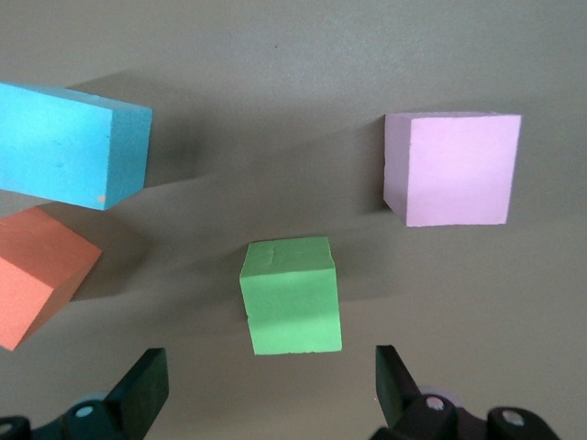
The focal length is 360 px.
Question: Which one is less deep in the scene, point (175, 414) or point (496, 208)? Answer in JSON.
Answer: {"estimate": "point (496, 208)"}

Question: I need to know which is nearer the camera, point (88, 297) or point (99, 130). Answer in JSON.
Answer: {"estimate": "point (99, 130)"}

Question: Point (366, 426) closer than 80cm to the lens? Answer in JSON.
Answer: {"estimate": true}

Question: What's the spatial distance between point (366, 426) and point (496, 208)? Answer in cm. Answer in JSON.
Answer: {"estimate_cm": 24.3}

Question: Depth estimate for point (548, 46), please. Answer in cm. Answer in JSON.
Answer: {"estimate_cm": 23.0}

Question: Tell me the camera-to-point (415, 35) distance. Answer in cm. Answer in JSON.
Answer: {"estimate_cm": 22.8}

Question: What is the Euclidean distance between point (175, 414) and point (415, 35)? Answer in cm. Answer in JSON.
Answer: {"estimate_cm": 36.8}

